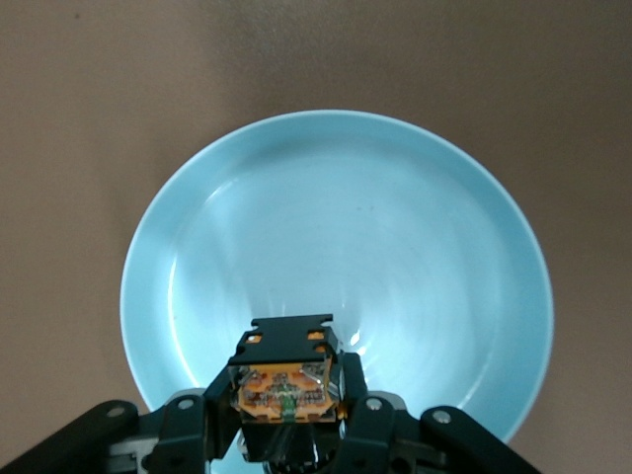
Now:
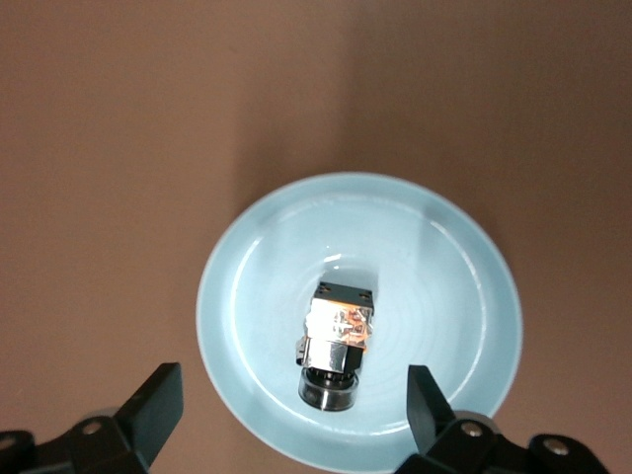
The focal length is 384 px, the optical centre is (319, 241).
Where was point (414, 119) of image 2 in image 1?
[327, 38]
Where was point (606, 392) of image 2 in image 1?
out of view
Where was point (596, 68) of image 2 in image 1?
out of view
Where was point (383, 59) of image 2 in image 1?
out of view
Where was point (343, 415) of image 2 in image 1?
hidden
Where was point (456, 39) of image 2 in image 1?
out of view
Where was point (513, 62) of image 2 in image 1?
out of view
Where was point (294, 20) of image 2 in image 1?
out of view
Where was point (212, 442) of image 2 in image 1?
out of view
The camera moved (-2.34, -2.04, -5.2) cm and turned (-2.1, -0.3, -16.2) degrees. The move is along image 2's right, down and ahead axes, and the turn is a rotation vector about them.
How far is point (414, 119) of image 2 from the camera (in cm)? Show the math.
Same point in image 1: (327, 38)
Lens distortion: small
With the camera's turn undone = (327, 38) rotated by (2.1, 0.3, 16.2) degrees = (389, 31)
Disparity in y = 31 − 119 = -88 px
Pixels from centre = 31 − 241 = -210 px
Depth = (focal length × move down − pixels from centre × move ahead) / disparity = (384 × (-2.04) − (-210) × (-5.2)) / (-88) = (-783.36 − 1092) / (-88) = -1875.36 / (-88) = 21.3 cm
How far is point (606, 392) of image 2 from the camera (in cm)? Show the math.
Same point in image 1: out of view, so can't triangulate
Depth by eye ≈ 22.6 cm
